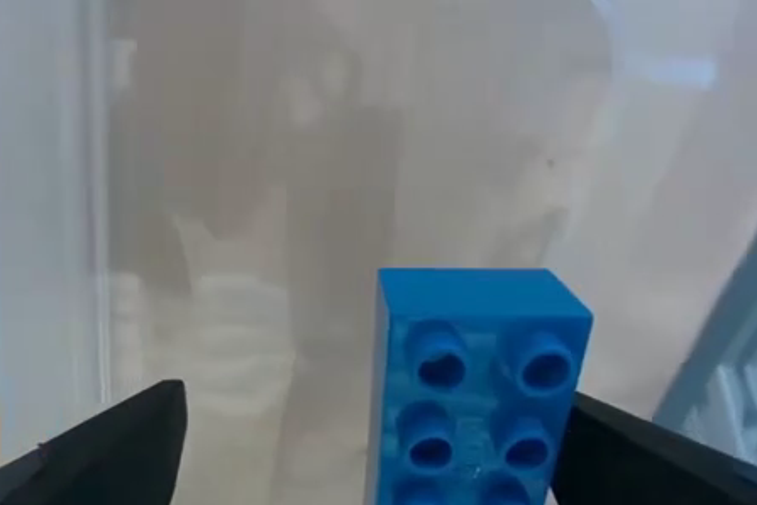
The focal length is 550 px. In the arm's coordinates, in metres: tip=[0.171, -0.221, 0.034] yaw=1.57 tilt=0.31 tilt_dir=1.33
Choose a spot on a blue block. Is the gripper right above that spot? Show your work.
Blue block: at (481, 329)
Going straight down, the gripper lands at: (355, 402)
Offset right in the picture ≈ 0.008 m
Offset up in the picture ≈ 0.028 m
Picture right, in the arm's axes = (cos(yaw), sin(yaw)) = (cos(1.57), sin(1.57)) = (0.001, 1.000)
Picture up, in the arm's axes = (-sin(yaw), cos(yaw)) = (-1.000, 0.001)
Move = offset right · picture right + offset up · picture up = 0.008 · (0.001, 1.000) + 0.028 · (-1.000, 0.001) = (-0.028, 0.008) m
Goal = tip + move = (0.171, -0.221) + (-0.028, 0.008) = (0.143, -0.213) m
Length of the move = √((-0.028)² + 0.008²) = 0.029 m
Lined up (within 0.02 m)? 0.029 ≥ 0.02, so no
